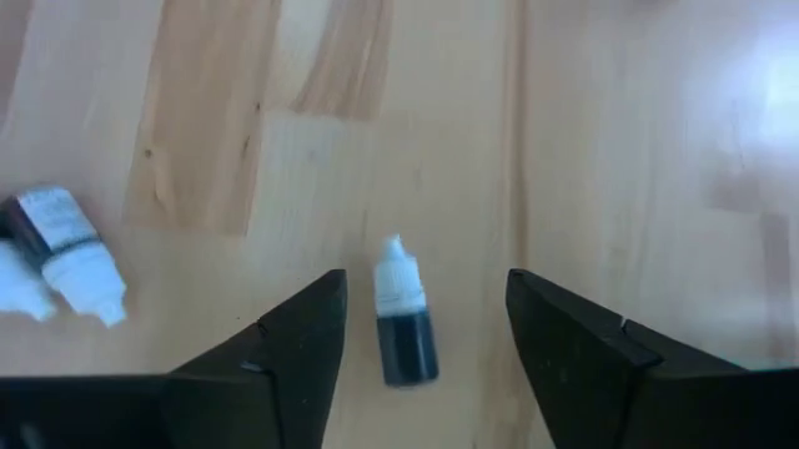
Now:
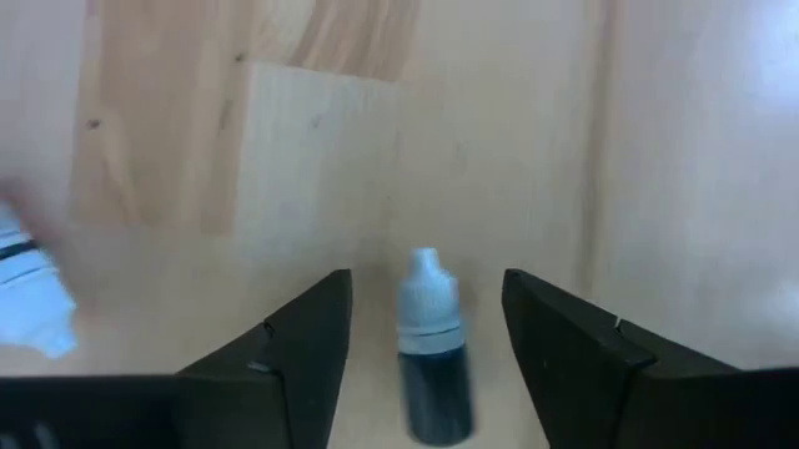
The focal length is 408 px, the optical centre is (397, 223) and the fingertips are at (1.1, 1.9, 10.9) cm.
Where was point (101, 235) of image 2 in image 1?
[148, 235]
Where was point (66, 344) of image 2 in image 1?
[120, 317]
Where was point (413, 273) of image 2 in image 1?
[385, 257]
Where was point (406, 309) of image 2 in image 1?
[381, 284]
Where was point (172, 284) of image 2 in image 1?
[201, 274]
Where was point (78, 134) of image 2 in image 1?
[135, 161]
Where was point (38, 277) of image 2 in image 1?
[101, 261]
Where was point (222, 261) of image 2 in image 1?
[239, 258]
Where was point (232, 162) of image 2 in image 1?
[249, 183]
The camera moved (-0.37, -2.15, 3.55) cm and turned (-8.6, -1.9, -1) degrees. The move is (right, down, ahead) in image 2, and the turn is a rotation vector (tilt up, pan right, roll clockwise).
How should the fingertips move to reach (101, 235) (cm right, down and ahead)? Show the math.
Match in image 1: (148, 235)
Lens distortion: small
Without the rotation = (148, 235) rotated by (8.6, 1.9, 1) degrees = (165, 170)
Parallax in y = 170 − 235 = -65 px
Pixels from centre = 170 − 223 = -53 px
Depth = (focal length × move down − pixels from centre × move ahead) / parallax = (408 × (-2.15) − (-53) × 3.55) / (-65) = (-877.2 − (-188.15)) / (-65) = -689.05 / (-65) = 10.6 cm
Right of the camera = (x − centre x) × depth / focal length = (101 − 397) × 10.6 / 408 = -7.7 cm
Down from the camera = (y − centre y) × depth / focal length = (235 − 223) × 10.6 / 408 = 0.3 cm
From the fingertips = (right, down, depth) − fingertips = (-7.7, 0.3, 10.6) − (1.1, 1.9, 10.9) = (-8.8, -1.6, -0.3) cm
Between the fingers? no
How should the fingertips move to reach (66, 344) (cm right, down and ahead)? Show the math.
Match in image 1: (120, 317)
Lens distortion: small
Without the rotation = (120, 317) rotated by (8.6, 1.9, 1) degrees = (144, 248)
Parallax in y = 248 − 344 = -96 px
Pixels from centre = 248 − 223 = 25 px
Depth = (focal length × move down − pixels from centre × move ahead) / parallax = (408 × (-2.15) − 25 × 3.55) / (-96) = (-877.2 − 88.75) / (-96) = -965.95 / (-96) = 10.1 cm
Right of the camera = (x − centre x) × depth / focal length = (66 − 397) × 10.1 / 408 = -8.2 cm
Down from the camera = (y − centre y) × depth / focal length = (344 − 223) × 10.1 / 408 = 3.0 cm
From the fingertips = (right, down, depth) − fingertips = (-8.2, 3.0, 10.1) − (1.1, 1.9, 10.9) = (-9.3, 1.1, -0.8) cm
Between the fingers? no
